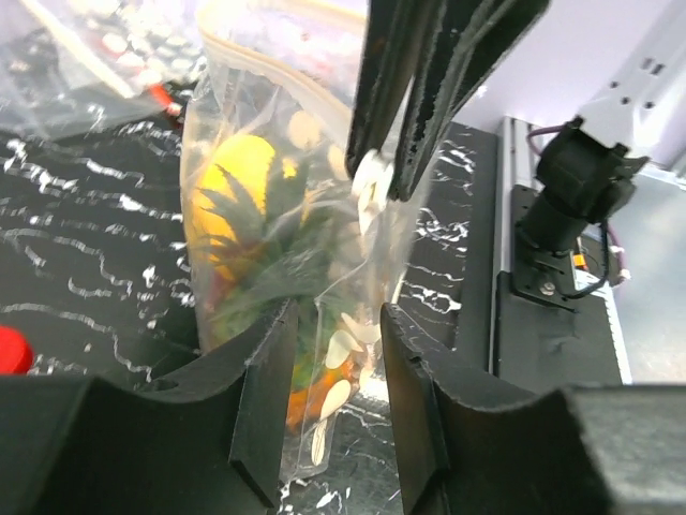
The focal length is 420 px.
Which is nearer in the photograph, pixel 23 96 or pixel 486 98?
pixel 23 96

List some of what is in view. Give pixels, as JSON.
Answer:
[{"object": "zipper strip", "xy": [257, 64]}]

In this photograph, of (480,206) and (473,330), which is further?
(480,206)

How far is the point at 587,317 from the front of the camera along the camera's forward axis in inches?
17.10

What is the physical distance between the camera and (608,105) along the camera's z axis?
36.9 centimetres

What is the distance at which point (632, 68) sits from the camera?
1.146ft

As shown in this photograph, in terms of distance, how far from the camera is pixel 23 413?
0.032m

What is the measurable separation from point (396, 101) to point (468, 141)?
580 millimetres

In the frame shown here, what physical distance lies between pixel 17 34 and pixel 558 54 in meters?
0.756

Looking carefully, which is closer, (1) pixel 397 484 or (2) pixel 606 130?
(1) pixel 397 484

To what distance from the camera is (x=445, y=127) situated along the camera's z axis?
4.80 inches

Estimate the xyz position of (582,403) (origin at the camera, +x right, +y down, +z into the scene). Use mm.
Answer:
(20, 12, 34)

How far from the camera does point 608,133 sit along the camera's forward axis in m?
0.374

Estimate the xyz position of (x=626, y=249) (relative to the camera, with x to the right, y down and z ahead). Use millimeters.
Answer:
(360, -15, 529)

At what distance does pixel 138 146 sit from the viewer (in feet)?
1.637

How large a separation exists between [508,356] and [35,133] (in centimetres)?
56.7

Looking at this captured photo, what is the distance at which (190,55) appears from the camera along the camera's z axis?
0.663m
